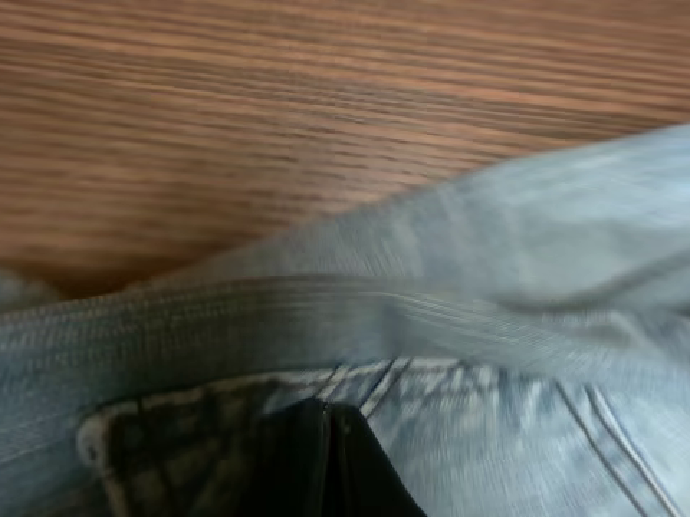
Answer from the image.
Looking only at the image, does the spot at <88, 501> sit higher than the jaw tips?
No
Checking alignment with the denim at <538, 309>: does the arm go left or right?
Right
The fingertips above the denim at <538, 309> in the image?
No
